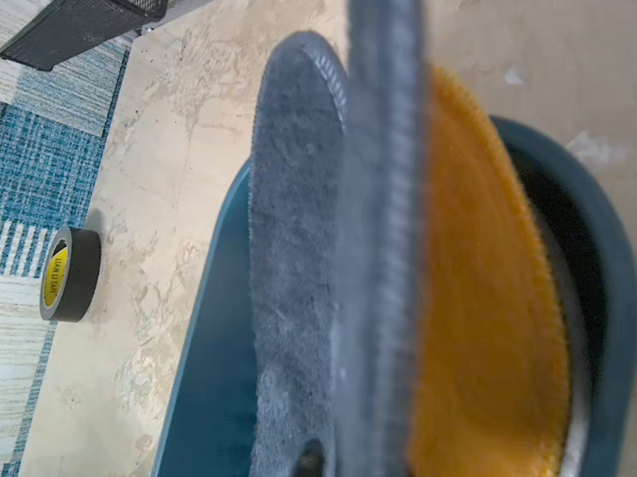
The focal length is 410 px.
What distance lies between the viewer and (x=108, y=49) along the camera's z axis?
0.64 m

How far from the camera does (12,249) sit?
23.72 inches

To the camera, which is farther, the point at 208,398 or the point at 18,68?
the point at 18,68

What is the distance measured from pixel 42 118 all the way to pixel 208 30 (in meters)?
0.34

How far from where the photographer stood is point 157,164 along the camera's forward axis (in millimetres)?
437

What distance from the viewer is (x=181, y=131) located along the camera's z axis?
41.1 cm

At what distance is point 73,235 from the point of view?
0.50 metres

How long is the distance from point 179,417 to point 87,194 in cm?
55.8

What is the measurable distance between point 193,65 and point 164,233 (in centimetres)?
16.1

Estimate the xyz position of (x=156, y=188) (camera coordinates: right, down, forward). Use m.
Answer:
(-0.161, -0.047, 0.425)

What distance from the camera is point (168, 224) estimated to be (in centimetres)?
39.0

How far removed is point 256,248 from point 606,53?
0.16 m

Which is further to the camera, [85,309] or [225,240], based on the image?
[85,309]

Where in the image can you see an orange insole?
(480, 315)

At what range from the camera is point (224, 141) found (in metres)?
0.34

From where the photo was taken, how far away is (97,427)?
41.5 cm

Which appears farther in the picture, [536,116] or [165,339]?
[165,339]

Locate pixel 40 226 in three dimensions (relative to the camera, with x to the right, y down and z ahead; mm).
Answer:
(-394, -17, 619)
